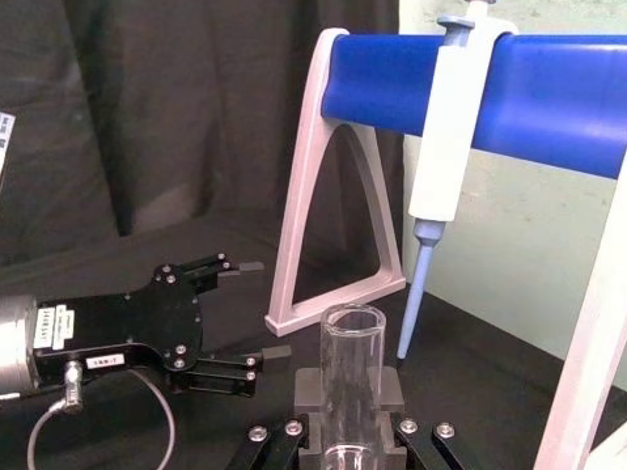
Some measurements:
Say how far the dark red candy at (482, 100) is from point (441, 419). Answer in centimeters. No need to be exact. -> I can't tell, because I don't see any dark red candy.
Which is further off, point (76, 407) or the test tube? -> Point (76, 407).
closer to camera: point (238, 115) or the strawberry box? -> I can't see the strawberry box here.
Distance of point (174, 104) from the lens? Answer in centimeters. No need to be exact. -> Around 72 cm.
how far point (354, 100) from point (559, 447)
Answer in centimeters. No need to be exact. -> Around 28 cm.
